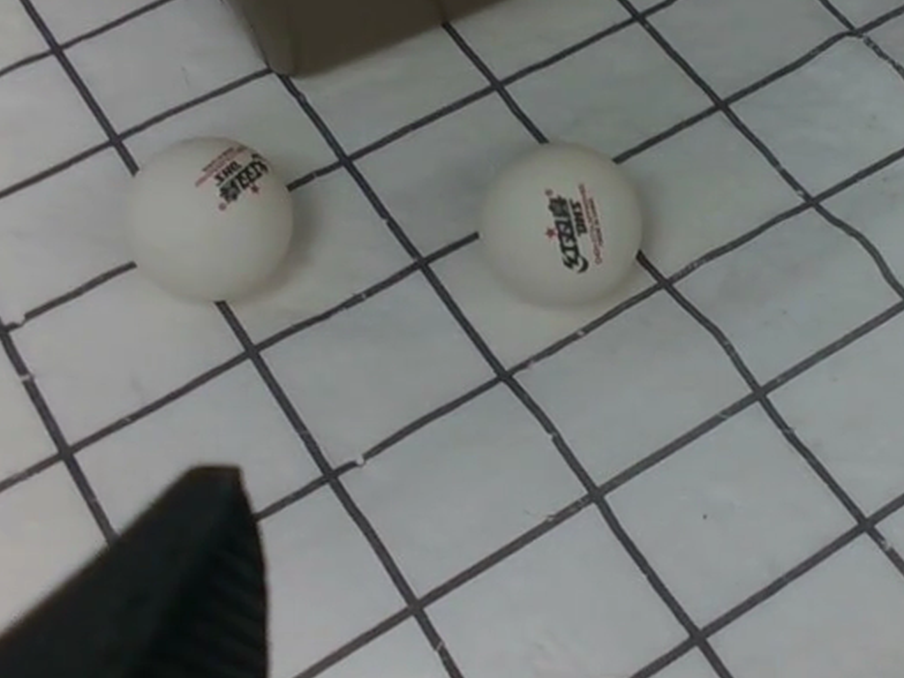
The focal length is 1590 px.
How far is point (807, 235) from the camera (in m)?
0.41
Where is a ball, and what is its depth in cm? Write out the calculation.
Pixel: (212, 205)
Edges: (127, 211), (292, 229)
Span in the image = sqrt((292 - 127)**2 + (229 - 211)**2) = 166 px
Real span ~ 3.9 cm
Depth = focal length * real span / span in the image = 1590 * 3.9 / 166 = 37.4 cm
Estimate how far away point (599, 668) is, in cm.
34.5
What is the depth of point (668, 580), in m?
0.36
